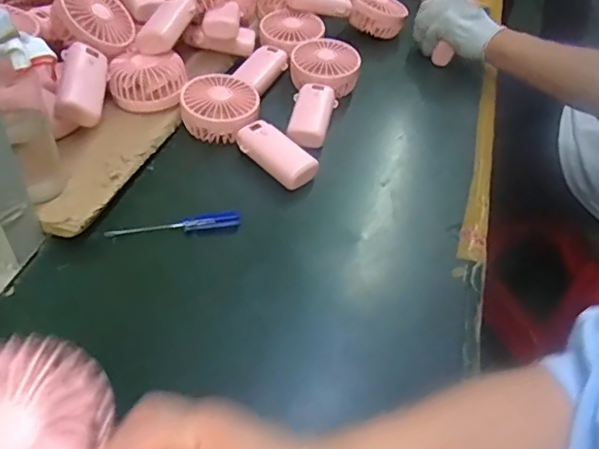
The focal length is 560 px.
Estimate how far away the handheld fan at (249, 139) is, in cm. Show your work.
Edge pixels: (182, 89), (318, 166)
Physical size ≈ 17.4 cm
Size in the image = √((318 − 182)² + (166 − 89)²) = 156 px
Distance from the camera = focal length × physical size ÷ size in the image = 560 × 17.4 ÷ 156 = 62.5 cm
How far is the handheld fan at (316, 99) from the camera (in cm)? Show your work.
Edge pixels: (323, 37), (318, 148)
Physical size ≈ 13.4 cm
Size in the image = √((323 − 318)² + (148 − 37)²) = 111 px
Distance from the camera = focal length × physical size ÷ size in the image = 560 × 13.4 ÷ 111 = 67.6 cm
